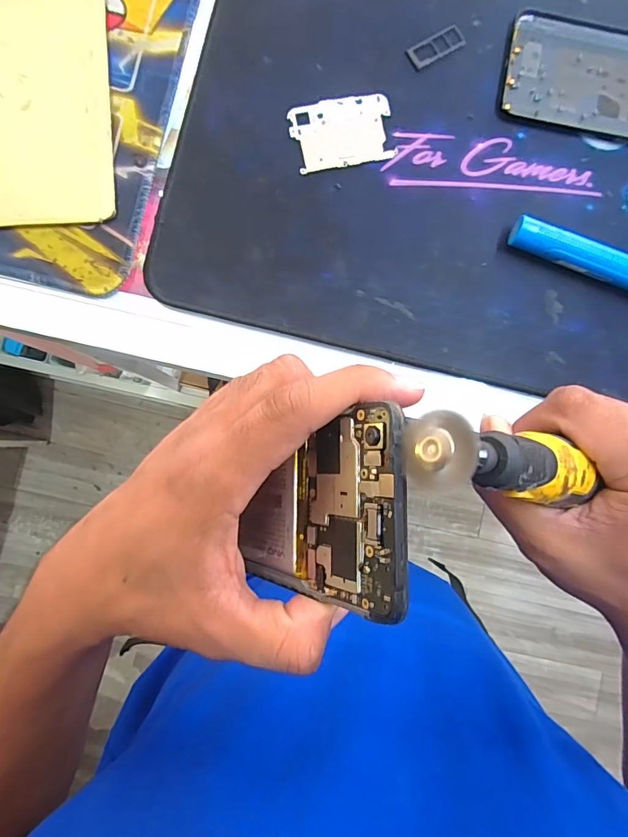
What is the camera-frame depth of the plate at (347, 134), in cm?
29.0
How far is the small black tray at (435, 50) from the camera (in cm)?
29.6
